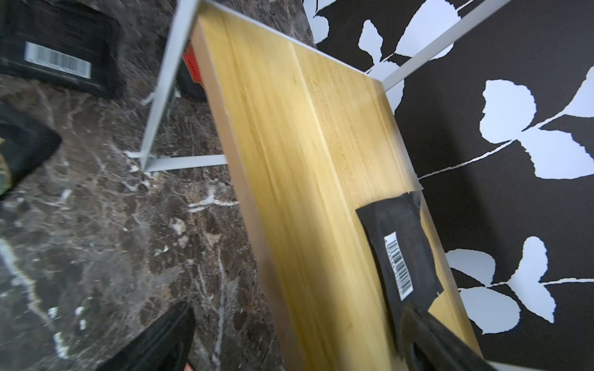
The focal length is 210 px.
Need depth of pixel (178, 59) from the camera. Give it in metres. Tell me briefly. Answer: I'd estimate 0.103 metres.
distance camera pixel (243, 258)
Give it in metres. Tell me briefly. Answer: About 0.241 metres from the camera.
I want the one farther from the camera, pixel (53, 346) or pixel (239, 43). Tell me briefly. Answer: That's pixel (53, 346).
I want the one farther from the camera, pixel (350, 227) or pixel (230, 108). Tell me briefly. Answer: Pixel (350, 227) is farther.
What distance separates pixel (106, 196) from the camera in metres? Tell me briefly. Answer: The camera is 0.177 metres from pixel (106, 196).
Please determine how far apart pixel (239, 43) and pixel (243, 258) are. Give it in metres. Tell me briefly. Answer: About 0.201 metres apart.
